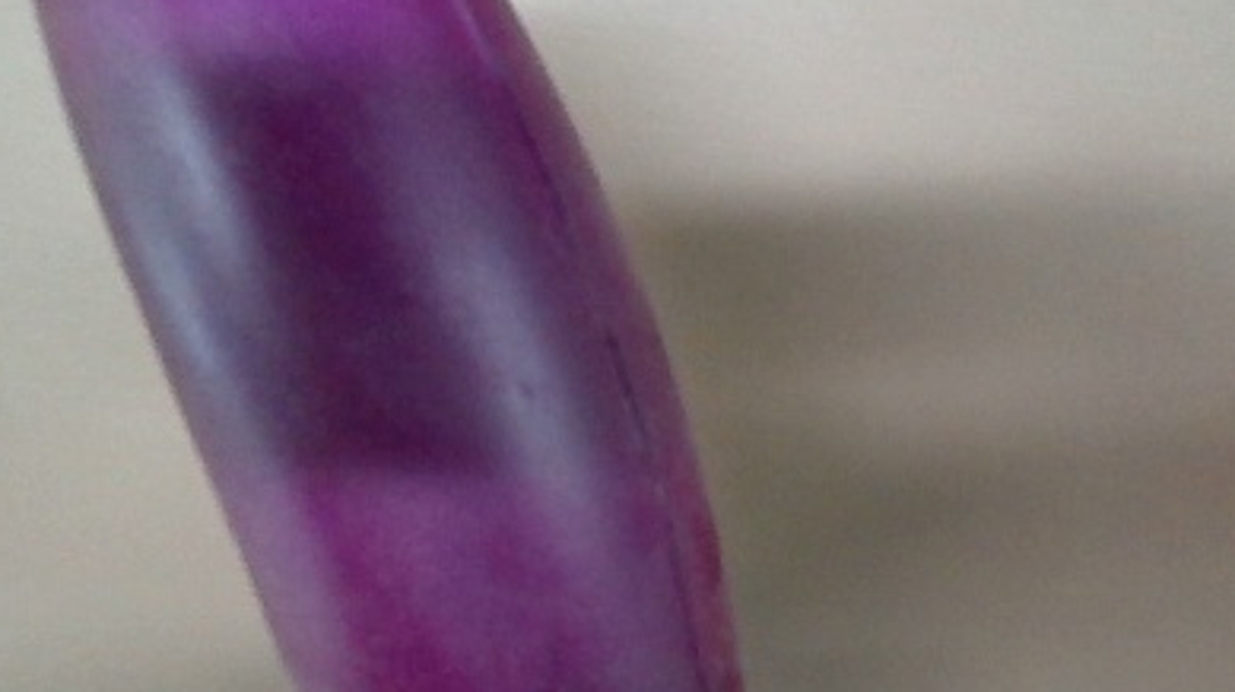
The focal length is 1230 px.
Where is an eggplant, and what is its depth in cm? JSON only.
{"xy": [398, 309], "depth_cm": 7.5}
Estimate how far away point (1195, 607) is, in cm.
25.1
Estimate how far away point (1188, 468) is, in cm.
24.1
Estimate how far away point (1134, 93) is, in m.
0.218
